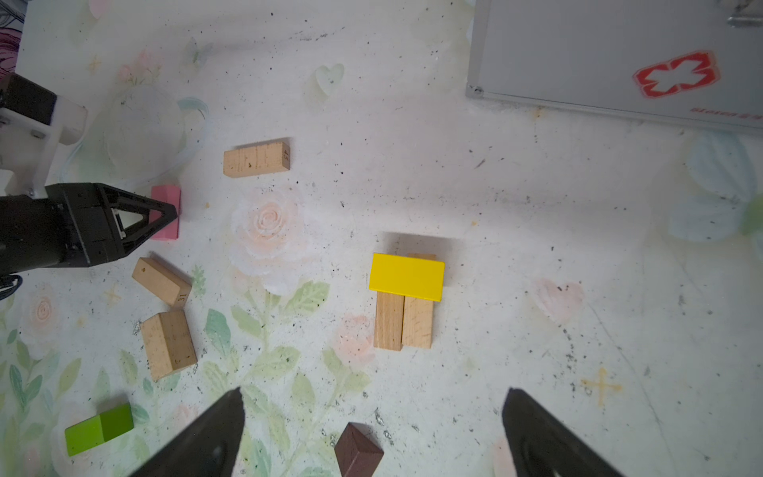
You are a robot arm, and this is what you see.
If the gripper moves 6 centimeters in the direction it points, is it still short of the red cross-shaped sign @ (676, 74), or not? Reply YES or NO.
YES
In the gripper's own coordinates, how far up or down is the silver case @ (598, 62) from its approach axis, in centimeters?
The TCP, moving up or down in the gripper frame to center on the silver case @ (598, 62), needs to go 11.2 centimeters up.
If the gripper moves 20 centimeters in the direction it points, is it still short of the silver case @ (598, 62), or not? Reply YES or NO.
NO
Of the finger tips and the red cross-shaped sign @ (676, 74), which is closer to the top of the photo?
The red cross-shaped sign @ (676, 74) is closer to the top edge than the finger tips.
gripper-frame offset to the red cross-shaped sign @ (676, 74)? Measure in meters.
You'd move 0.188 meters to the right, 0.105 meters up and 0.129 meters forward.
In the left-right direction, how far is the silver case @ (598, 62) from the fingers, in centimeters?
Best guess: 14.7 centimeters to the right.
